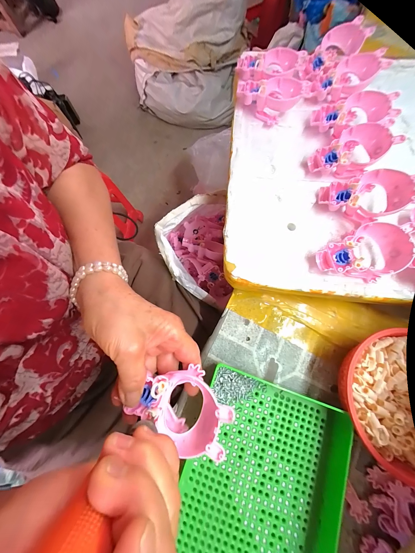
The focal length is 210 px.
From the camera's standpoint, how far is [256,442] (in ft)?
0.73

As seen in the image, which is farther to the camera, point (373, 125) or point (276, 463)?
point (373, 125)

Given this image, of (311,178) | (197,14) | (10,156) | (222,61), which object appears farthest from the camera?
(222,61)

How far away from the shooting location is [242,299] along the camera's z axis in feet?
0.90

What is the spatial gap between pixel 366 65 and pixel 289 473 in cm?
55.6

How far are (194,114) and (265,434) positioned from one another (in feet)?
4.63

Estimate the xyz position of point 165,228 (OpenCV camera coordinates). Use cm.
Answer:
(-7.7, -8.8, 37.9)

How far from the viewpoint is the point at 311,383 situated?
251mm

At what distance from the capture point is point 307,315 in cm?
27.1

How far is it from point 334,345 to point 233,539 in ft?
0.73

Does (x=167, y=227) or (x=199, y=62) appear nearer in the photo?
(x=167, y=227)

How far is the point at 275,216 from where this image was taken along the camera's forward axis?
0.28 m

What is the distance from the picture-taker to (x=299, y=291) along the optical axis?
0.24m

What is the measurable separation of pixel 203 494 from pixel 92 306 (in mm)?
219

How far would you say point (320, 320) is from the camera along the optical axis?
10.60 inches

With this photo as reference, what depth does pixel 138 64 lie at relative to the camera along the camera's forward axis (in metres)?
1.15

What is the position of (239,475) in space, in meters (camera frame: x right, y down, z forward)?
(0.033, 0.207, 0.214)

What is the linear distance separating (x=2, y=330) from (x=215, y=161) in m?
0.84

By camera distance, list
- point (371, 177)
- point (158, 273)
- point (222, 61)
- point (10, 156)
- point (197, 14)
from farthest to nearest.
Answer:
point (222, 61) > point (197, 14) > point (158, 273) > point (371, 177) > point (10, 156)

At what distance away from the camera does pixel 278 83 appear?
333 mm

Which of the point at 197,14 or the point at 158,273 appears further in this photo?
the point at 197,14

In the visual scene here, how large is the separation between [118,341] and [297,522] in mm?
253

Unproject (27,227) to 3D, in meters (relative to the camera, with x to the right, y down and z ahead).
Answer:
(-0.145, -0.039, 0.166)
